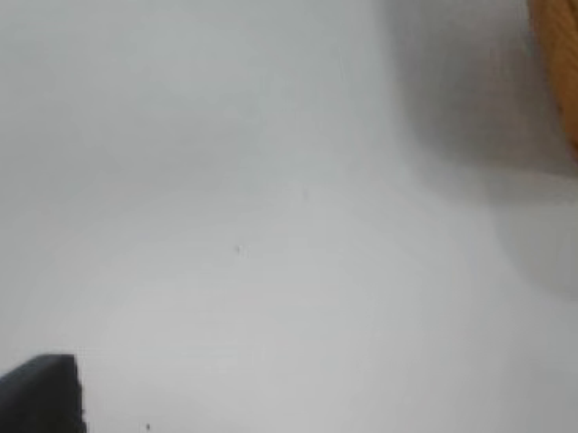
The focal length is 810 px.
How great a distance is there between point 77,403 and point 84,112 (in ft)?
1.131

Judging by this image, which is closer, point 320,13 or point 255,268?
point 255,268

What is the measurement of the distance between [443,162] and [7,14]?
264 millimetres

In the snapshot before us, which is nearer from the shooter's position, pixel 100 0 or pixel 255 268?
pixel 255 268

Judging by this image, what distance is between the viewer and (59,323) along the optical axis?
0.382m

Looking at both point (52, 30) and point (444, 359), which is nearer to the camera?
point (444, 359)

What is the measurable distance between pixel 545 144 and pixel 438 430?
0.589ft

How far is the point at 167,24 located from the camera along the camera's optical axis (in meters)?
0.486

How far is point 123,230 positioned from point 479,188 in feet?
0.608

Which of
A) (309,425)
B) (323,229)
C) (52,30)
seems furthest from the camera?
(52,30)

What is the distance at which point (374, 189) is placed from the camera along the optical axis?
0.427m

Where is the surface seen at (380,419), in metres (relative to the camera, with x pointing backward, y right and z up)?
(-0.359, 0.041, -0.091)

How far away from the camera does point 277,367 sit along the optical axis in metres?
0.372

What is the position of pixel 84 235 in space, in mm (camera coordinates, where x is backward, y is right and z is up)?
(-407, -100, -9)

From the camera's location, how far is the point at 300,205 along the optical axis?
0.420m

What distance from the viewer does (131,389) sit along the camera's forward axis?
1.198ft

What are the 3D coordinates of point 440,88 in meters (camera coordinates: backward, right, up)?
(-0.466, 0.087, 0.074)

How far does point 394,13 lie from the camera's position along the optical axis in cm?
49.8

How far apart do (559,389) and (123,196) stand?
234mm

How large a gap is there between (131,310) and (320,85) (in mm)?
169

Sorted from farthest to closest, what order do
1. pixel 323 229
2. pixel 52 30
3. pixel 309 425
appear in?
pixel 52 30
pixel 323 229
pixel 309 425

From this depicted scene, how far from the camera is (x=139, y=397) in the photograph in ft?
1.191

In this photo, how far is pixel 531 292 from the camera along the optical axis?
396 mm
